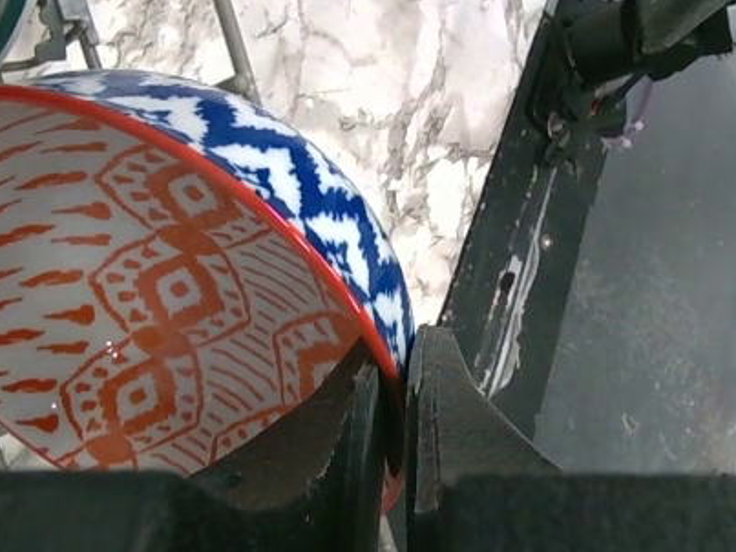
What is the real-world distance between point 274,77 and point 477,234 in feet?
0.615

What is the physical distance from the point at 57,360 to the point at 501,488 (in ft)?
0.542

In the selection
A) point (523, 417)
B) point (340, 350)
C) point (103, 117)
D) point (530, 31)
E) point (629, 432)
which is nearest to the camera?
point (103, 117)

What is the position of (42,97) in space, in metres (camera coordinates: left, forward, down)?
(0.053, 0.121, -0.029)

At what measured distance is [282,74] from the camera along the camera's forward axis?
408 millimetres

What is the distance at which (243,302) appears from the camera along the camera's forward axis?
0.170 meters

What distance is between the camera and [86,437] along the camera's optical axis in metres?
0.181

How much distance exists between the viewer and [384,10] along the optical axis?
18.33 inches

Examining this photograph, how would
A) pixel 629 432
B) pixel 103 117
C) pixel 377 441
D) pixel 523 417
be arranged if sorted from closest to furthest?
1. pixel 377 441
2. pixel 103 117
3. pixel 523 417
4. pixel 629 432

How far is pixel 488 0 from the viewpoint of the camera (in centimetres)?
54.3

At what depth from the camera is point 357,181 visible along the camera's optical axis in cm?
43.8

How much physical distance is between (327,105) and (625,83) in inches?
12.06

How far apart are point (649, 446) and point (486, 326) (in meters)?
0.259

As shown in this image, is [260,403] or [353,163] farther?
[353,163]

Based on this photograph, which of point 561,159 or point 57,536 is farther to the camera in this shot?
point 561,159

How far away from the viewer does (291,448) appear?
0.086 metres

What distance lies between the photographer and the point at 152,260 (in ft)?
0.560

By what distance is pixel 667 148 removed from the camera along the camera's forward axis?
729 mm

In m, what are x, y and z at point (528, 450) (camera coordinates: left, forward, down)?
(-0.019, 0.084, 0.021)

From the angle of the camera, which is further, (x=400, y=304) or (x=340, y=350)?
(x=340, y=350)

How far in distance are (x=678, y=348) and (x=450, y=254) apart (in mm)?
353

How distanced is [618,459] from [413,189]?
1.048 ft

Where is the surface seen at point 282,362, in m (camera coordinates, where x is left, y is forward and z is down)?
(0.020, 0.171, 0.020)
